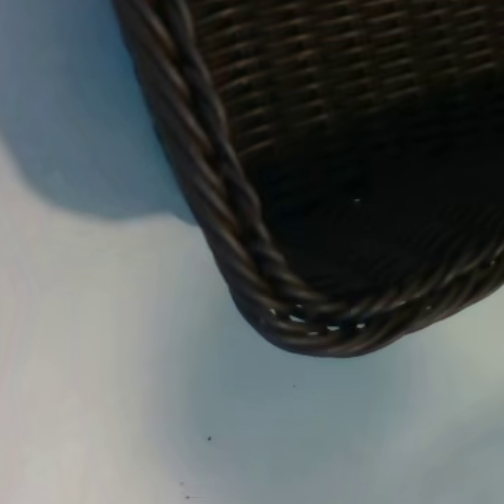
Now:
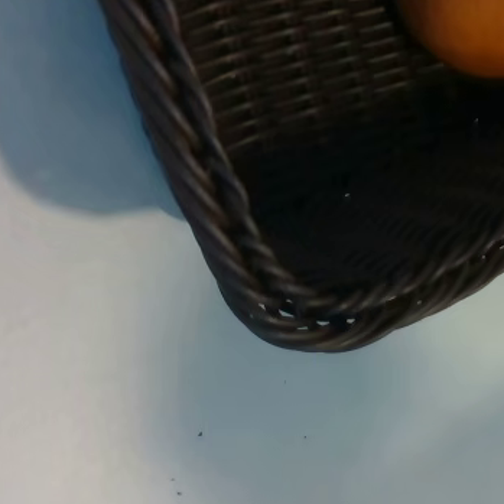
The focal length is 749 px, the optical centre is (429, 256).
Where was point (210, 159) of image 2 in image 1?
[222, 165]
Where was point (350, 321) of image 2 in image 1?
[360, 326]
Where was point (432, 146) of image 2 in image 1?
[442, 151]
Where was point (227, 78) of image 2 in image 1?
[240, 84]
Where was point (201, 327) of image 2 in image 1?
[211, 330]
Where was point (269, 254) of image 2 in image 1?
[280, 261]
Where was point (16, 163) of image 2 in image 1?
[29, 168]
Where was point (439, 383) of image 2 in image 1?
[447, 387]
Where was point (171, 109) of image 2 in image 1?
[184, 115]
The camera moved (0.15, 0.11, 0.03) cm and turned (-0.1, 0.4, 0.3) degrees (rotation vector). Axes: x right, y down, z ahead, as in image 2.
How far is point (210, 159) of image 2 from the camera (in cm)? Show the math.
In image 1: (222, 165)
Lens distortion: small
Without the rotation = (222, 165) rotated by (0.1, -0.4, -0.3) degrees = (216, 165)
Disparity in x = 216 − 210 = 6 px, too small to triangulate
Estimated depth ≈ 18.0 cm
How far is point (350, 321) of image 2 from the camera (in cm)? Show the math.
In image 1: (360, 326)
Lens distortion: small
Without the rotation = (360, 326) rotated by (0.1, -0.4, -0.3) degrees = (355, 325)
Disparity in x = 355 − 350 = 5 px, too small to triangulate
Estimated depth ≈ 20.6 cm
